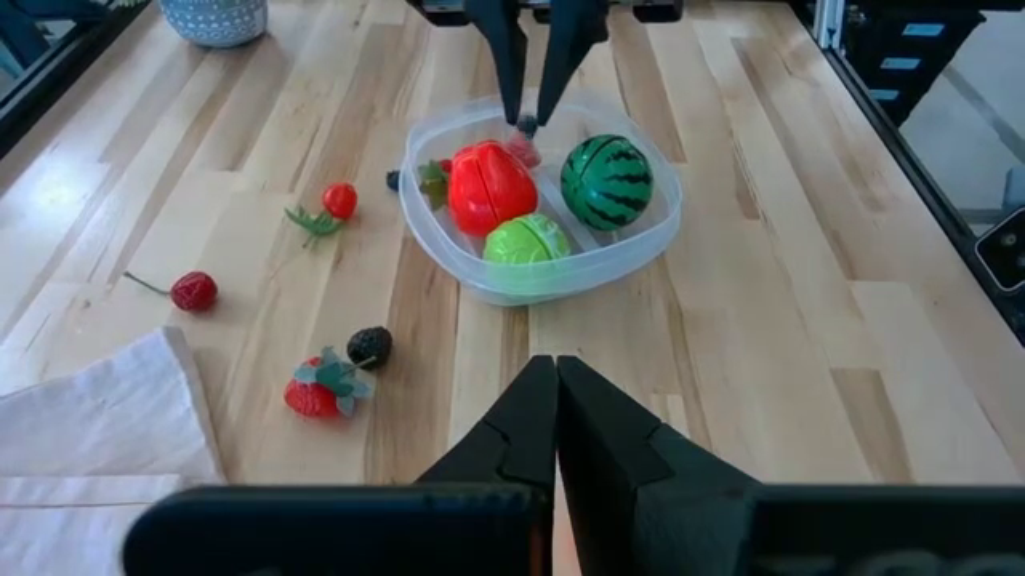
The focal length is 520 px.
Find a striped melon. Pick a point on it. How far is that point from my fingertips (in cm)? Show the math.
Where the fingertips would meet: at (565, 383), depth: about 11.0 cm
Striped melon: at (606, 170), depth: about 32.1 cm
Forward = object depth - fingertip depth = 32.1 - 11.0 = 21.1 cm
Right of the fingertips: about 4.5 cm
Down from the fingertips: about -9.5 cm
Distance = sqrt(forward^2 + right^2 + down^2) = sqrt(21.1^2 + 4.5^2 + (-9.5)^2) = 23.6 cm
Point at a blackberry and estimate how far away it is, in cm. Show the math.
Pixel: (369, 344)
Edges: (346, 348), (391, 348)
Apparent size = 391 - 346 = 45 px
True size: about 2.6 cm
Depth = focal length * true size / apparent size = 520 * 2.6 / 45 = 30.0 cm
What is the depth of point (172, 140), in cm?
42.4
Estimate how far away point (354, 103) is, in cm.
46.4
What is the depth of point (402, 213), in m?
0.381
